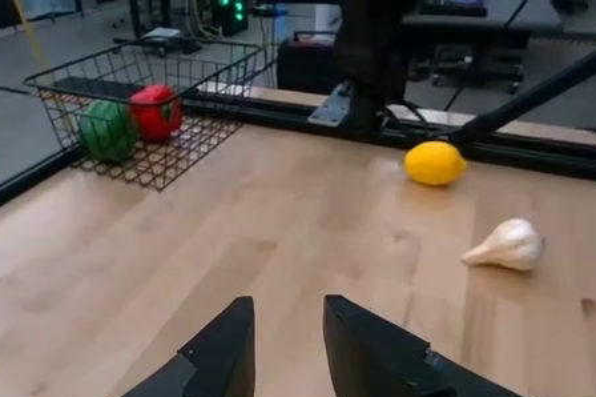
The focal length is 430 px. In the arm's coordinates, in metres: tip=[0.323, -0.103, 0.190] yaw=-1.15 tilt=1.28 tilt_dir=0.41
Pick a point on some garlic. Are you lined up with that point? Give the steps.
Garlic: at (510, 248)
Where the gripper would land if lowered vertically: below the picture
Offset right in the picture: about 0.243 m
Offset up in the picture: about 0.245 m
Picture right, in the arm's axes = (cos(yaw), sin(yaw)) = (cos(-1.15), sin(-1.15)) = (0.408, -0.913)
Picture up, in the arm's axes = (-sin(yaw), cos(yaw)) = (0.913, 0.408)
Move = offset right * picture right + offset up * picture up = 0.243 * (0.408, -0.913) + 0.245 * (0.913, 0.408) = (0.323, -0.122) m
Goal = tip + move = (0.323, -0.103) + (0.323, -0.122) = (0.646, -0.225) m
Distance to move = sqrt(0.323^2 + (-0.122)^2) = 0.345 m
Lined up (within 0.02 m)? 0.345 >= 0.02, so no
